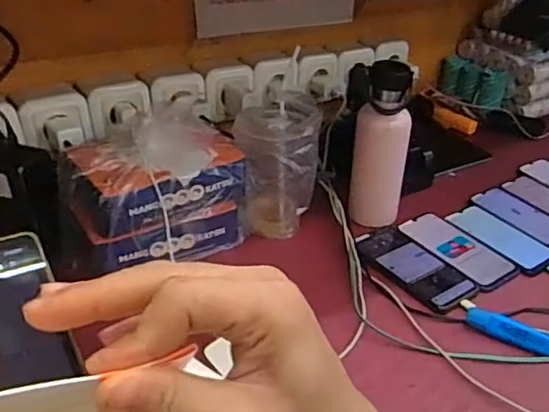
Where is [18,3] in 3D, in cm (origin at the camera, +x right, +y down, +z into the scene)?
(-31.0, -24.7, 83.6)

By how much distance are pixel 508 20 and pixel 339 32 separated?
37.3cm

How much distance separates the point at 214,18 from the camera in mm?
945

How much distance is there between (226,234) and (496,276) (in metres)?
0.357

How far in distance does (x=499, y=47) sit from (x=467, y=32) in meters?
0.085

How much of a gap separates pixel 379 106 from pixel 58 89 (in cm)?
42.0

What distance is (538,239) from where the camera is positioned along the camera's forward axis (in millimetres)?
821

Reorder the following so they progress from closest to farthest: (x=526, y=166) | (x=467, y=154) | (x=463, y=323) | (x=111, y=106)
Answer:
(x=463, y=323) → (x=111, y=106) → (x=526, y=166) → (x=467, y=154)

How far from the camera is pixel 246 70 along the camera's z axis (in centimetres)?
96.2

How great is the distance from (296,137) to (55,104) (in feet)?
1.000

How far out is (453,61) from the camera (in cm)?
122.9

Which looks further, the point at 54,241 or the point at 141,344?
the point at 54,241

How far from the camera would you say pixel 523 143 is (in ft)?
3.781

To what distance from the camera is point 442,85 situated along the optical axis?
1268 millimetres

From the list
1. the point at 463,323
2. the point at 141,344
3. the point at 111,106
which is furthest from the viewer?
the point at 111,106

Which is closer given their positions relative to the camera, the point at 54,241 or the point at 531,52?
the point at 54,241

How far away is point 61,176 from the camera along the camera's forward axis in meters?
0.745

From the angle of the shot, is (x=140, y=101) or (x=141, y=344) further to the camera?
(x=140, y=101)

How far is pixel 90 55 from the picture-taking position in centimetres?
89.0

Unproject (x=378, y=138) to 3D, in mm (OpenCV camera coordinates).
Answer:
(140, -89, 797)

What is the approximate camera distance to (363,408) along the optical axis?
0.258 meters

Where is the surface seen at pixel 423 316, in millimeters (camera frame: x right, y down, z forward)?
(175, 130, 674)

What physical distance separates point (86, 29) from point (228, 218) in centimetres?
32.5
